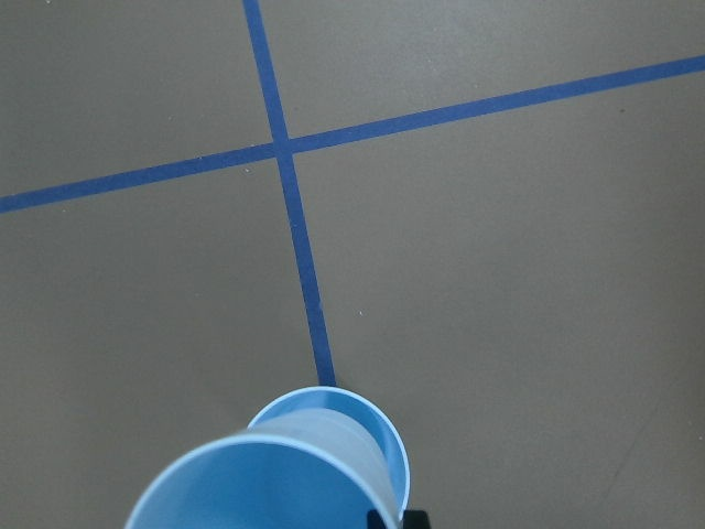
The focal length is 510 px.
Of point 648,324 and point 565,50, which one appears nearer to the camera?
point 648,324

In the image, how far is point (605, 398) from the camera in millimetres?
304

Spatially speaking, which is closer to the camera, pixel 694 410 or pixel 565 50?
pixel 694 410

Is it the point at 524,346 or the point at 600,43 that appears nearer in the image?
the point at 524,346

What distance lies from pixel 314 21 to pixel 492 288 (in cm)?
20.7

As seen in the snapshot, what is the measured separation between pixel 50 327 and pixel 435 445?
0.244 m

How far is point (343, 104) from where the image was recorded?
0.326m

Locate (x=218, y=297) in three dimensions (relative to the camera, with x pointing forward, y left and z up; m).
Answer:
(0.311, 0.082, -0.021)

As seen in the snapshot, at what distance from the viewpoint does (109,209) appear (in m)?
0.318

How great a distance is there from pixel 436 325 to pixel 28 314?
25.0cm

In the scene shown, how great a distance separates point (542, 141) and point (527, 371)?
0.474 ft

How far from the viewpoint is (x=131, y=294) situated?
31.2 cm

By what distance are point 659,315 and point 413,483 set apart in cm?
18.0

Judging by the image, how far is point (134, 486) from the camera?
29.8 centimetres

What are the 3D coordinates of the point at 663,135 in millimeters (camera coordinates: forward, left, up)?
(323, -198, 81)

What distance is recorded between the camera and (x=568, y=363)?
0.306m

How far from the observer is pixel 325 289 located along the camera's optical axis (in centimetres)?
31.2

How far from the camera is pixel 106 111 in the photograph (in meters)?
0.325

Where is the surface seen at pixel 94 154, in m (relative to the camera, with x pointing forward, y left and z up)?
(0.322, 0.164, 0.068)

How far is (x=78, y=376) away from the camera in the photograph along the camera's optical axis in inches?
12.05

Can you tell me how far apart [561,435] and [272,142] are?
9.88 inches
